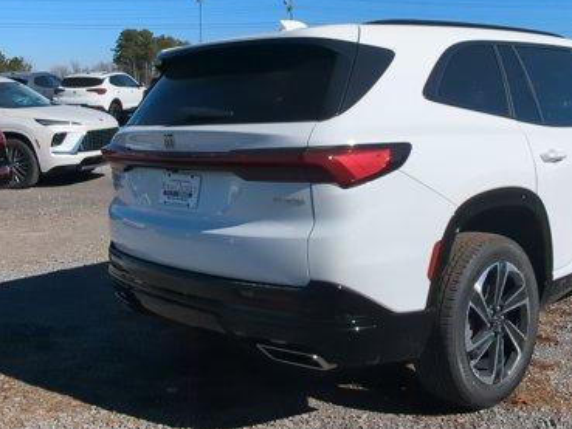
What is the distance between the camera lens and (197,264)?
3.67 meters

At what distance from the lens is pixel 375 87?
3.47 metres

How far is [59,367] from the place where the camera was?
4665mm

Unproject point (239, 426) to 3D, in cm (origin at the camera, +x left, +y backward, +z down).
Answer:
(21, -384, 96)

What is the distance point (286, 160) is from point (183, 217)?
2.30 feet

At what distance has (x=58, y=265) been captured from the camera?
7033 mm

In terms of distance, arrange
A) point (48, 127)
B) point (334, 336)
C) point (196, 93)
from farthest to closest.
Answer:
1. point (48, 127)
2. point (196, 93)
3. point (334, 336)

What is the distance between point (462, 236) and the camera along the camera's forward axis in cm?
375

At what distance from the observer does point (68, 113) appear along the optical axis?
41.3 feet

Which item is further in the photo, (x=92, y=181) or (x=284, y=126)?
(x=92, y=181)

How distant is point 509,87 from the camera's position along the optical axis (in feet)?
13.6

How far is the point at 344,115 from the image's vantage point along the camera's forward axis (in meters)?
3.33

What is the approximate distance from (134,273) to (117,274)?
0.27 m

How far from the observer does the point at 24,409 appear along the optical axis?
13.5 feet

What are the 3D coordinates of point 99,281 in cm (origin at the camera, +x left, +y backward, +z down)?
(142, -648, 50)

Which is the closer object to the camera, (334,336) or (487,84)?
(334,336)

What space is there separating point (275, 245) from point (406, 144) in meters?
0.69

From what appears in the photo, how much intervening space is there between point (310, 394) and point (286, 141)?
1.50 m

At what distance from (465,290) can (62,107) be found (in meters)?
10.5

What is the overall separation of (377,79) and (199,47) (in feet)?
3.41

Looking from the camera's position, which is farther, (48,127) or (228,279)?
(48,127)

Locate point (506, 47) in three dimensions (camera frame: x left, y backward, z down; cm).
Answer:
(-118, -429, -90)

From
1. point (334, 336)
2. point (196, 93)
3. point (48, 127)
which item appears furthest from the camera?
point (48, 127)
